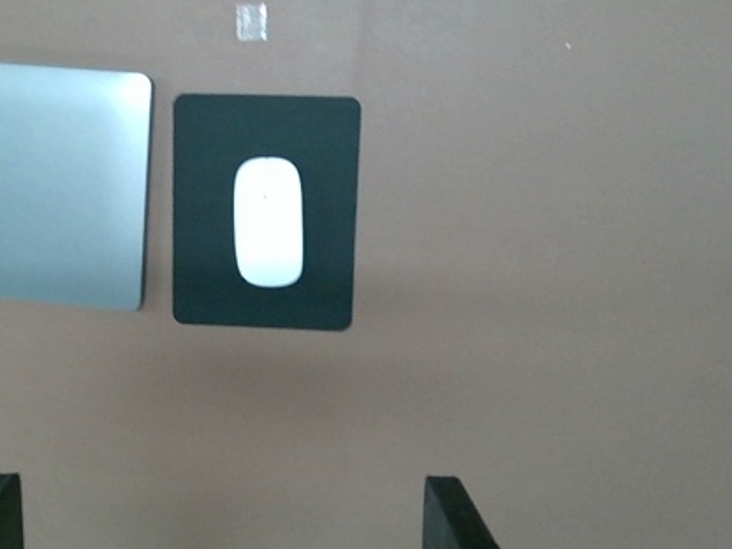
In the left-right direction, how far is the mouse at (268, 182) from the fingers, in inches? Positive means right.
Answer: 0.4
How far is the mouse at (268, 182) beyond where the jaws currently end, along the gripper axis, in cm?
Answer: 43.9
